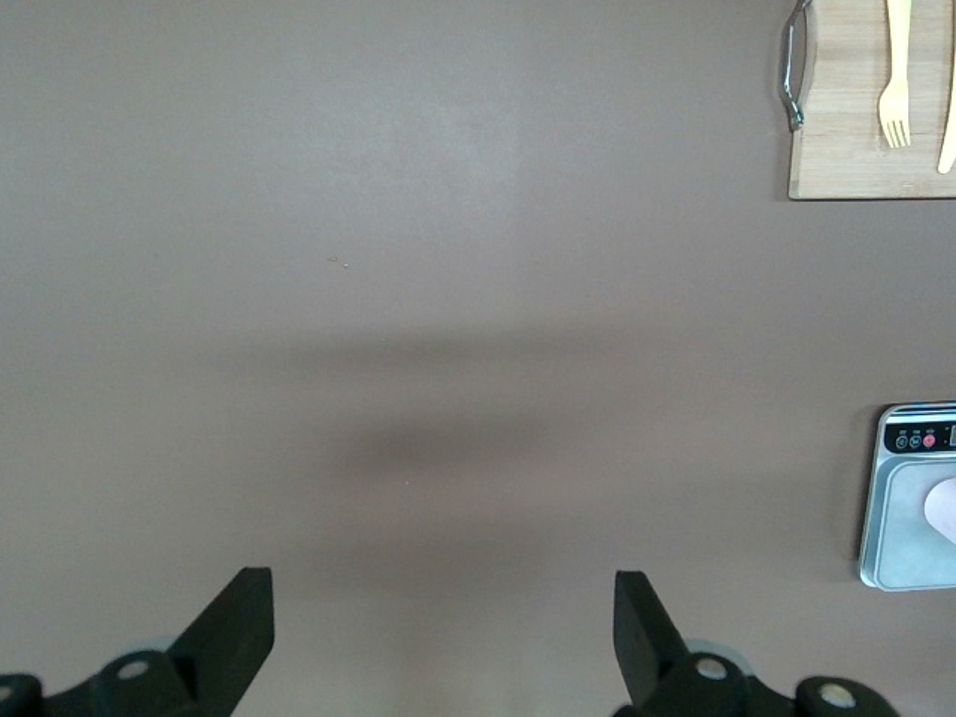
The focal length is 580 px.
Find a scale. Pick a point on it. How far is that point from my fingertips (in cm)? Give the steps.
Where the fingertips would meet: at (446, 583), depth ≈ 16.4 cm
Scale: at (907, 553), depth ≈ 58.9 cm
Forward = object depth - fingertip depth = 58.9 - 16.4 = 42.5 cm
Right of the fingertips ≈ 44.6 cm
Down from the fingertips ≈ 13.1 cm
Distance = √(forward² + right² + down²) = √(42.5² + 44.6² + 13.1²) = 63.0 cm
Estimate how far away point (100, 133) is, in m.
0.481
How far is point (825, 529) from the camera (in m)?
0.614
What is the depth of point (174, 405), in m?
0.536
